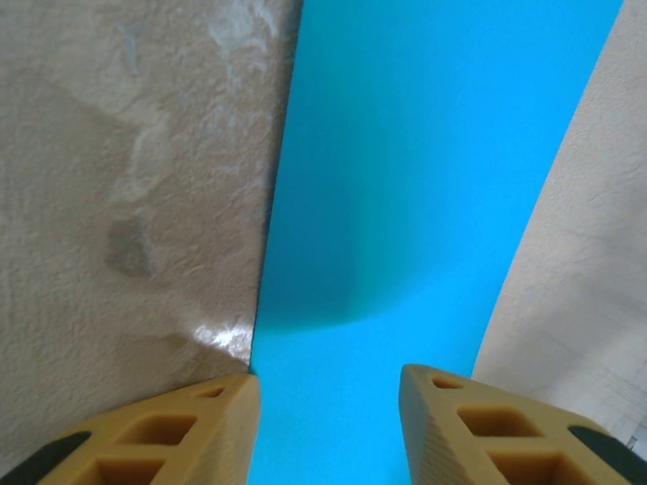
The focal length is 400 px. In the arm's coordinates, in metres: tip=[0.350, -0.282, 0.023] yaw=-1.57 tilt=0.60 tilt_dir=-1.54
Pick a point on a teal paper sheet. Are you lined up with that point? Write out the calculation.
Teal paper sheet: pixel (430, 108)
Going straight down, the gripper lands at: (303, 362)
Error right in the picture: about 0.034 m
Error up in the picture: about 0.060 m
Picture right, in the arm's axes = (cos(yaw), sin(yaw)) = (cos(-1.57), sin(-1.57)) = (0.001, -1.000)
Picture up, in the arm's axes = (-sin(yaw), cos(yaw)) = (1.000, 0.001)
Move = error right * picture right + error up * picture up = 0.034 * (0.001, -1.000) + 0.060 * (1.000, 0.001) = (0.060, -0.034) m
New position = tip + move = (0.350, -0.282) + (0.060, -0.034) = (0.410, -0.316) m
Distance to move = sqrt(0.060^2 + (-0.034)^2) = 0.069 m
Lined up (within 0.02 m)? 0.069 >= 0.02, so no
